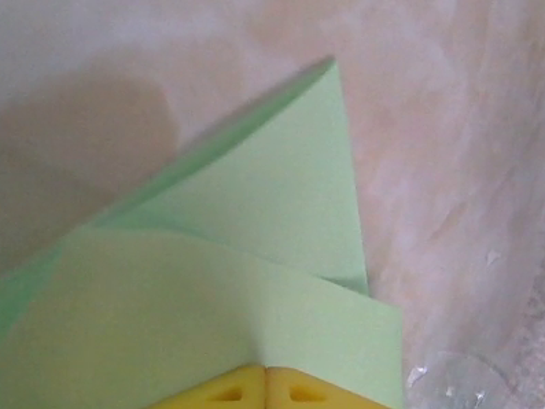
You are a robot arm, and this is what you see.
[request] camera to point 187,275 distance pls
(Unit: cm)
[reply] Looks like 7.6 centimeters.
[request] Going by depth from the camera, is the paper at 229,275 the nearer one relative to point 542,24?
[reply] yes
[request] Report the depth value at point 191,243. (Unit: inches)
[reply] Around 2.9 inches.
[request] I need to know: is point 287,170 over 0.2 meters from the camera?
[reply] no
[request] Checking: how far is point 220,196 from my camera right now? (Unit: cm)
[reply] Approximately 7.7 centimeters.
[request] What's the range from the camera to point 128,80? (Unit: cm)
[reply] The depth is 6.1 centimeters.
